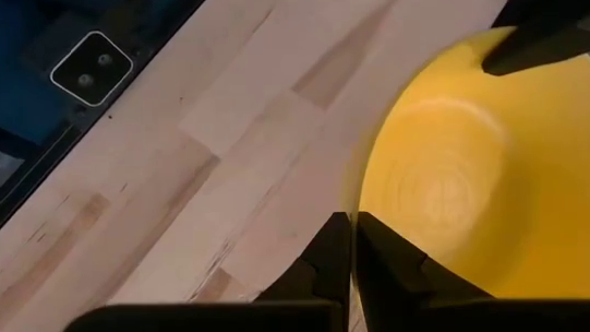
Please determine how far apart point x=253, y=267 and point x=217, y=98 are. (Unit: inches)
Approximately 4.9 inches.
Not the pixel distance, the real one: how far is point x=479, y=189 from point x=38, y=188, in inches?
About 11.4 inches.
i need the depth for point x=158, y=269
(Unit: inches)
It's 9.5 inches away.
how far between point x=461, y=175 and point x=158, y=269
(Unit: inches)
Somewhere around 7.8 inches.
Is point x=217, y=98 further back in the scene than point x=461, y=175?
yes
